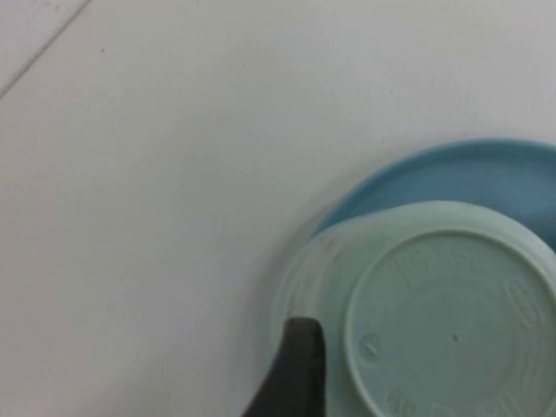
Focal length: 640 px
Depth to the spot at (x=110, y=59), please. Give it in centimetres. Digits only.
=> 33.1
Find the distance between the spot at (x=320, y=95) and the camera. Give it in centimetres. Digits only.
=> 32.7
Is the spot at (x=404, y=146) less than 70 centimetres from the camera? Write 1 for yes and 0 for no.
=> 1
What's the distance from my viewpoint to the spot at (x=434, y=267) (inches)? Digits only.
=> 5.1
